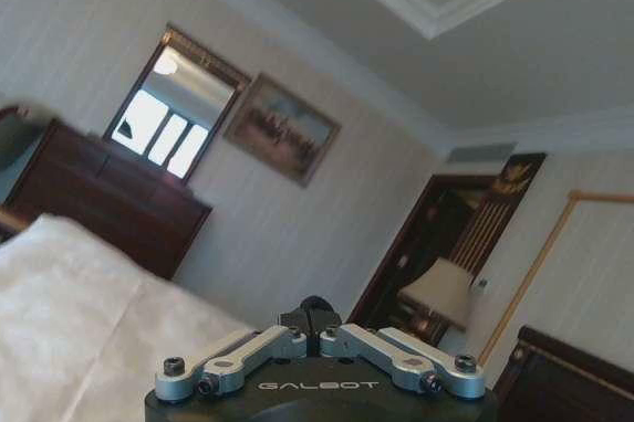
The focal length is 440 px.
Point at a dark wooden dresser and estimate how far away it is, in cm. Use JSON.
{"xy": [76, 176], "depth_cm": 277.6}
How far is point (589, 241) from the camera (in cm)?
215.2
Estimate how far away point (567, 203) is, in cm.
238.3
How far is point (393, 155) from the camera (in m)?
3.750
